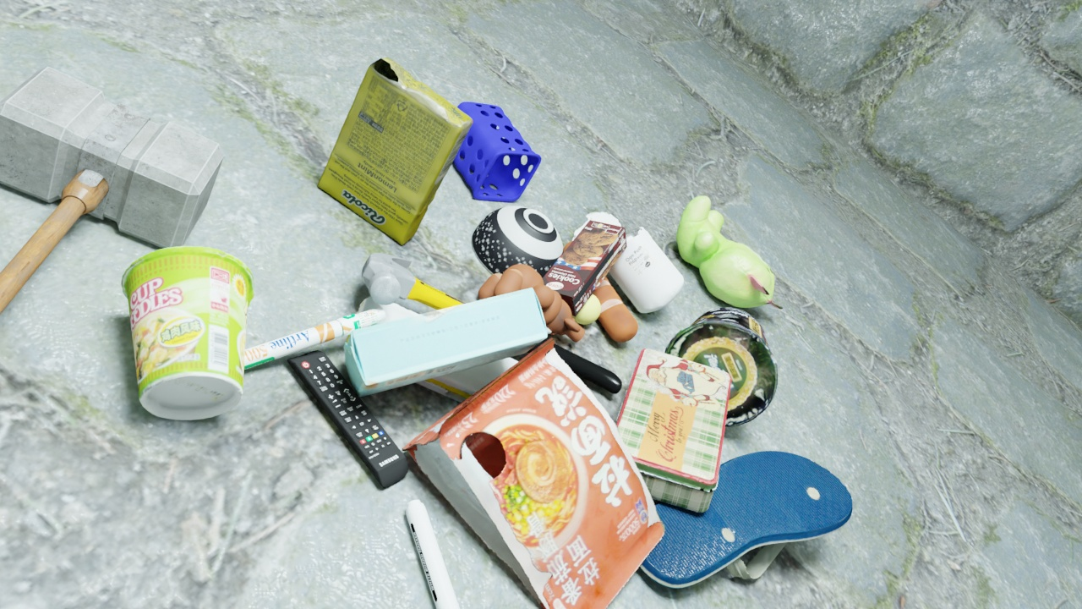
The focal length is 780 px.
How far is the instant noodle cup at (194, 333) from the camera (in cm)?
60.1
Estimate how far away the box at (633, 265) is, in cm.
107.1
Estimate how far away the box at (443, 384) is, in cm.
77.3
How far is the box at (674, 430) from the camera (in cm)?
85.0
